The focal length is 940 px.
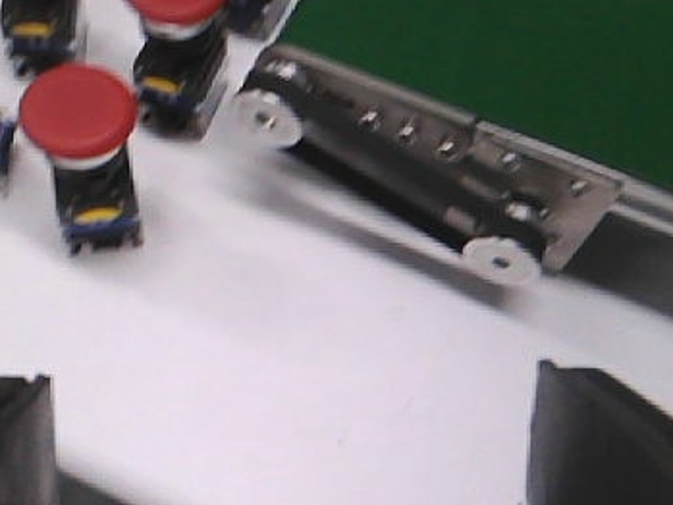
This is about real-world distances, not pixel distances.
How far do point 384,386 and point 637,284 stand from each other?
0.369 ft

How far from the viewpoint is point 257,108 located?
0.33 meters

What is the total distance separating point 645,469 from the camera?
0.10 m

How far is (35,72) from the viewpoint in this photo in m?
0.40

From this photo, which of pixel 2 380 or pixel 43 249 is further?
pixel 43 249

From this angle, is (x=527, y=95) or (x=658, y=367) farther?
(x=658, y=367)

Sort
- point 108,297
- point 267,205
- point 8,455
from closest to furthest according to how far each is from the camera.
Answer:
point 8,455
point 108,297
point 267,205

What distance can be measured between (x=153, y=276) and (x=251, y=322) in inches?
1.67

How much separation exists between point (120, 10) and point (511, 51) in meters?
0.18

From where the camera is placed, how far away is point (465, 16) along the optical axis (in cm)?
34.8

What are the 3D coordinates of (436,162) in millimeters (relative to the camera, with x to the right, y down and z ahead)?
(36, -32, 341)

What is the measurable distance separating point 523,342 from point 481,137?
85mm

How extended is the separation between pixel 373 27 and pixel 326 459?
0.15 m

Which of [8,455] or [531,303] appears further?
[531,303]

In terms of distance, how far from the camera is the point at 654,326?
1.227ft

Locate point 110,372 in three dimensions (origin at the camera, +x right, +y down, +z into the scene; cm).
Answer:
(-8.1, 4.3, 34.0)

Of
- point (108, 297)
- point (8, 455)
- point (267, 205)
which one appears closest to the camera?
point (8, 455)

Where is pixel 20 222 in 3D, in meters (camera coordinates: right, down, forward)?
(-0.124, -0.012, 0.365)

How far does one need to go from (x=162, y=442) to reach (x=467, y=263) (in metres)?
0.14

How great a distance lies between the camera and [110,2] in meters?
0.42

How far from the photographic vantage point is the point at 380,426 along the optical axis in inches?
13.47

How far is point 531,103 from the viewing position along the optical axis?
0.33 metres

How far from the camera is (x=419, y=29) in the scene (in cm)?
34.2
